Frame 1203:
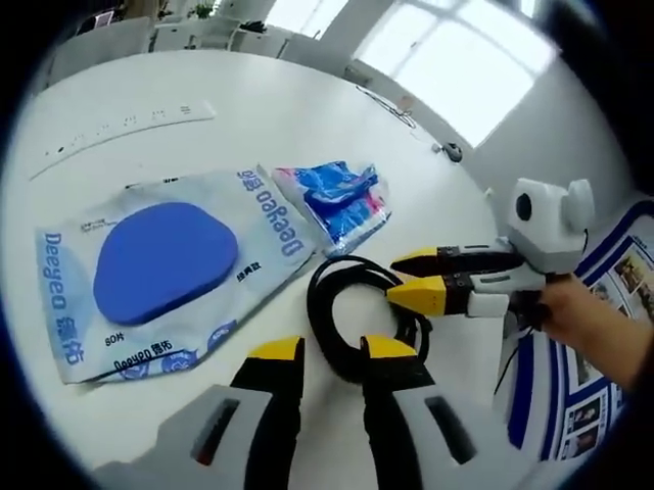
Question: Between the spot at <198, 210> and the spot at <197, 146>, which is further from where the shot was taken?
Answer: The more distant is the spot at <197, 146>.

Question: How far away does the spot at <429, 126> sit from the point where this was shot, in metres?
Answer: The camera is 1.710 meters from the spot at <429, 126>.

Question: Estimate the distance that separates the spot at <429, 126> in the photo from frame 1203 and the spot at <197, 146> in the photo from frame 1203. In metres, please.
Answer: That's roughly 2.134 meters.

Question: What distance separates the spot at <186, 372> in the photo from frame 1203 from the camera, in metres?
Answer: I'd estimate 0.087 meters.

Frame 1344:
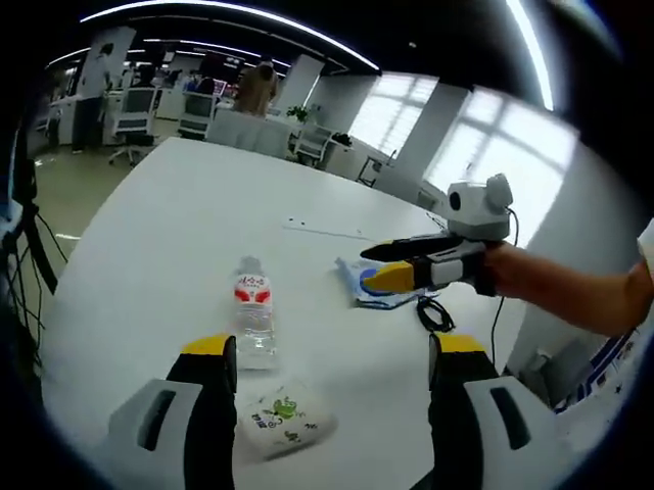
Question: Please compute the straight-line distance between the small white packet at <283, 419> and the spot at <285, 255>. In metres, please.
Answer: About 0.317 meters, straight-line.

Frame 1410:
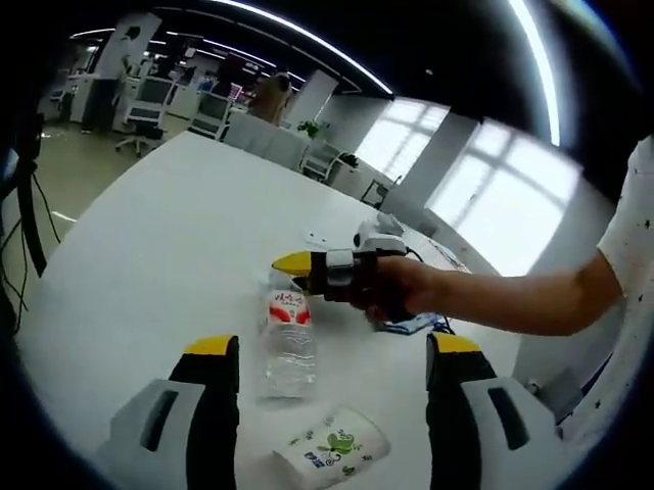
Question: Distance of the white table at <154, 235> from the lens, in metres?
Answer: That's 0.236 meters.

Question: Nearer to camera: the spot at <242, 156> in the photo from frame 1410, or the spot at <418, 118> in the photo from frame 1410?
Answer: The spot at <242, 156> in the photo from frame 1410 is nearer.

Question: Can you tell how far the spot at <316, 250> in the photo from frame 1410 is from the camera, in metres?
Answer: About 0.477 meters.

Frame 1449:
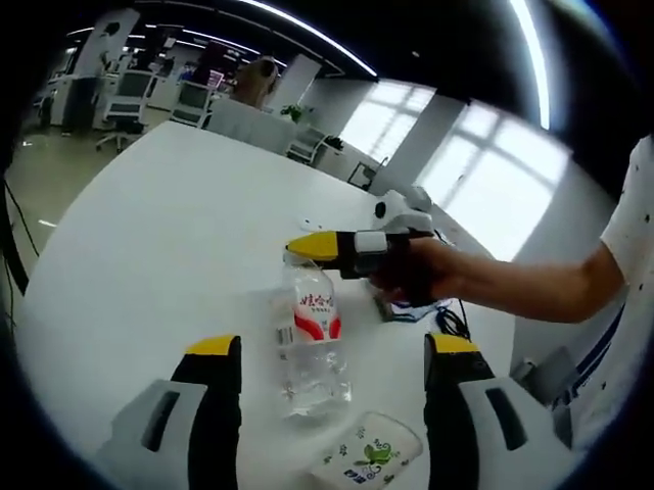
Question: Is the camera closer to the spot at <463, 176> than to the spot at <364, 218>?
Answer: No.

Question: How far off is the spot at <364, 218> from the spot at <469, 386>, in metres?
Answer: Around 0.734 meters, point to point.

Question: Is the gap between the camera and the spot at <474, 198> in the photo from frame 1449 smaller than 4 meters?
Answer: Yes.

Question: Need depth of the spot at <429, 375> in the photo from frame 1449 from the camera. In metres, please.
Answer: I'd say 0.081 meters.

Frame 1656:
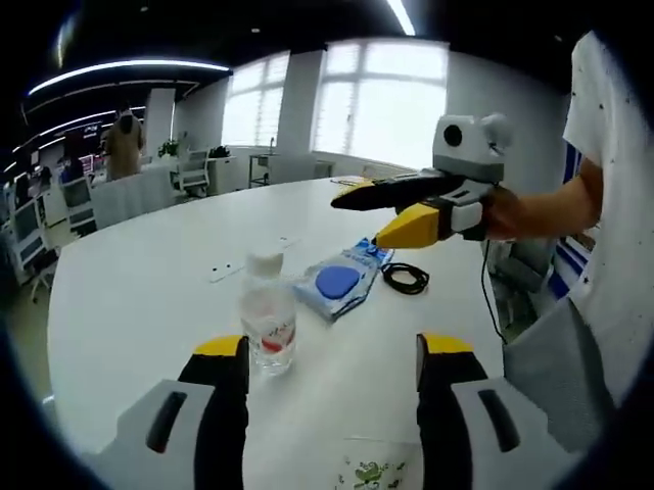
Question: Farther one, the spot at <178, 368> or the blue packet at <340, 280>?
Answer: The blue packet at <340, 280> sits farther back.

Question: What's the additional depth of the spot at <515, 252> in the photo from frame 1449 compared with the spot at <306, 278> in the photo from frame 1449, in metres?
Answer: The spot at <515, 252> in the photo from frame 1449 is 1.542 meters farther back.

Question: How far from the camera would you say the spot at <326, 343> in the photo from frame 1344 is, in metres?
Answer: Its depth is about 0.295 meters.

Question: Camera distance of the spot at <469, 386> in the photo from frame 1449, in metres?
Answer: The depth is 0.055 meters.

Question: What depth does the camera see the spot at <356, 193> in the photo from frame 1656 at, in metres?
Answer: I'd estimate 0.198 meters.

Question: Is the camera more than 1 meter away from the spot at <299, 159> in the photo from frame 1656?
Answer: Yes.

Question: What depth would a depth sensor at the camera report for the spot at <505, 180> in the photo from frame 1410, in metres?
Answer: It's roughly 1.958 meters from the lens.

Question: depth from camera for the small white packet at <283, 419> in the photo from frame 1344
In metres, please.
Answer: Roughly 0.135 meters.

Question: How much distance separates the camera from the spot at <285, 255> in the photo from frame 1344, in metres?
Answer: About 0.421 meters.

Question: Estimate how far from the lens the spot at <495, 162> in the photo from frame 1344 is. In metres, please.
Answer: It's 1.900 meters away.

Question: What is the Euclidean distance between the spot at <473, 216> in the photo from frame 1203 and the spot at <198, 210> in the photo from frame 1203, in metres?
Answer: Around 0.724 meters.

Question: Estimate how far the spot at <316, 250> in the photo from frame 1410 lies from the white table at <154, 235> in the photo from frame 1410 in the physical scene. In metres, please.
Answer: approx 0.331 meters

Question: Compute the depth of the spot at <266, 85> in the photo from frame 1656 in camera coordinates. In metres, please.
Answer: 2.842 meters.

